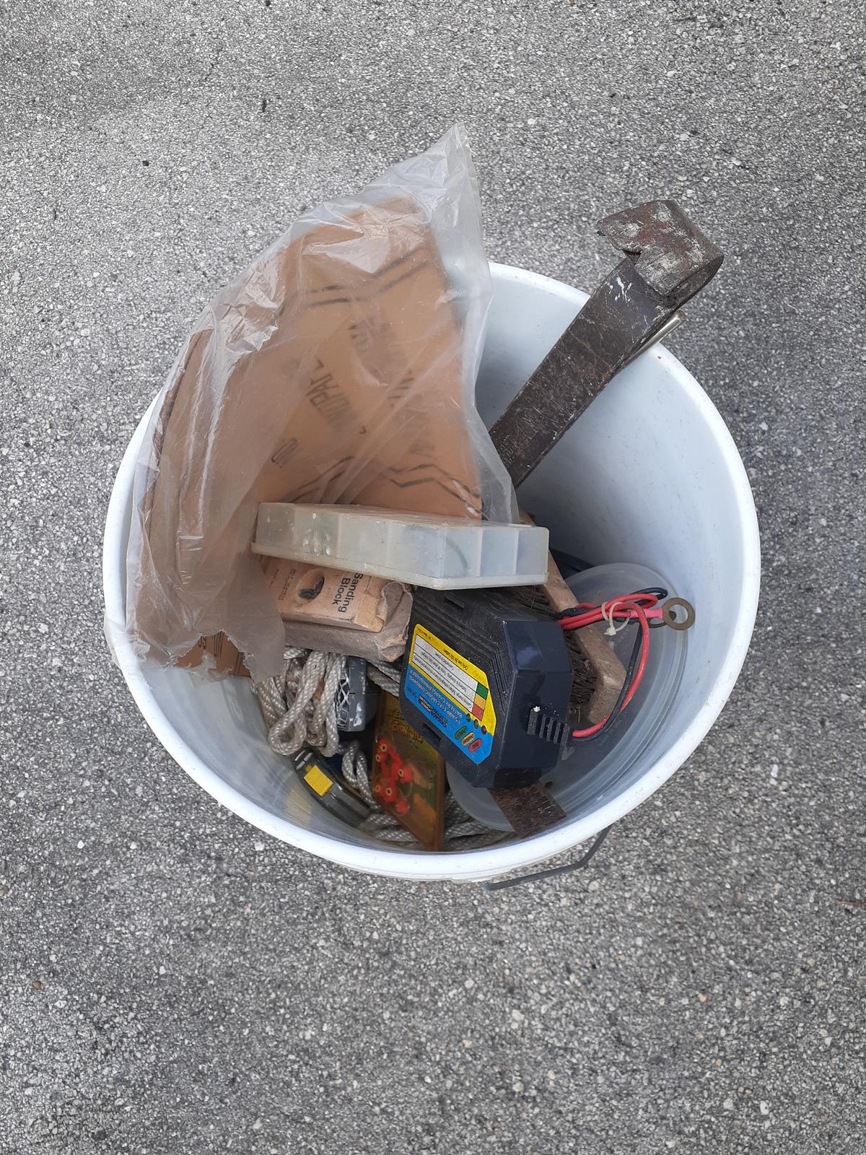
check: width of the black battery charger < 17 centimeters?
yes
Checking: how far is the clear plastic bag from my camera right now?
57.9 centimeters
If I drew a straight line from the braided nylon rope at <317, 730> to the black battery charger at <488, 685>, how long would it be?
12.4 centimeters
